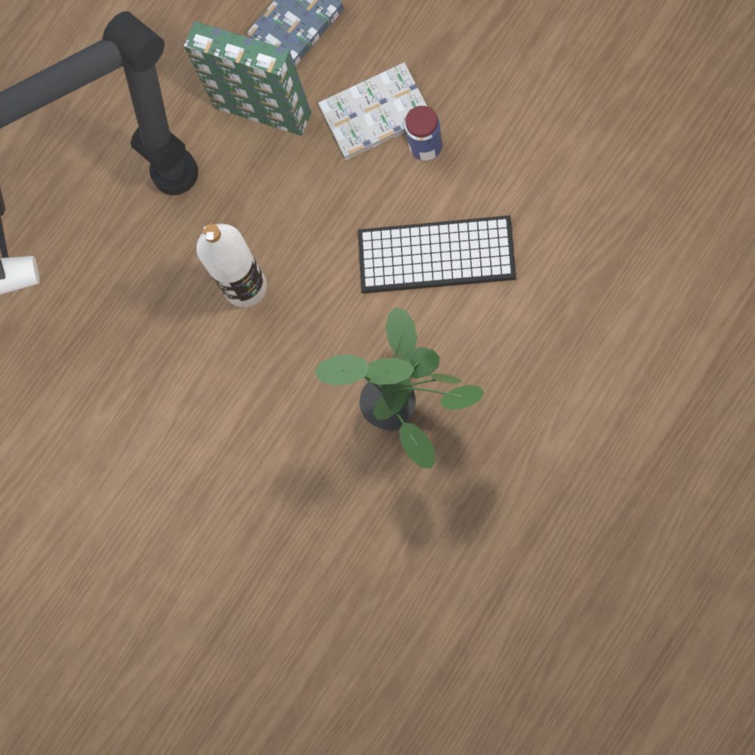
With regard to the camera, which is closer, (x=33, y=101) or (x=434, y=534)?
(x=33, y=101)

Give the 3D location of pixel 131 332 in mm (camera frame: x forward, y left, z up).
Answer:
(2825, 487, 89)

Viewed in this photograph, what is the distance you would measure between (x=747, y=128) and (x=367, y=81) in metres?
0.761

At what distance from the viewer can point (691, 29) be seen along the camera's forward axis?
2.861 m

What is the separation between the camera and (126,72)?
250.1cm

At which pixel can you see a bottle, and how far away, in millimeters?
(231,264), 2587 millimeters

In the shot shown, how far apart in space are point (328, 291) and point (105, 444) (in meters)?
0.527

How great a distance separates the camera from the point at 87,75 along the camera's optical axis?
8.042ft

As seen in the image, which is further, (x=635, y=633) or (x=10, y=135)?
(x=10, y=135)

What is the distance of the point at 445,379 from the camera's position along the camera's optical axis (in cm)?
250.8

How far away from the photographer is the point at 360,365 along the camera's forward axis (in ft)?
7.994

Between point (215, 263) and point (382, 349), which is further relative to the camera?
point (382, 349)

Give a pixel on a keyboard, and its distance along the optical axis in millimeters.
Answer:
[436, 254], 2781 millimeters

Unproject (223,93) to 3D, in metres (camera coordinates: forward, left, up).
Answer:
(2.823, 0.304, 0.563)

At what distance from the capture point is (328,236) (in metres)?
2.832

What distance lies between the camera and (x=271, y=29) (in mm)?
2927

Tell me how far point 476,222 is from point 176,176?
0.606 metres

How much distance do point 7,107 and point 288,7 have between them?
714 mm

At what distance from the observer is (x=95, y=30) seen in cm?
300.2
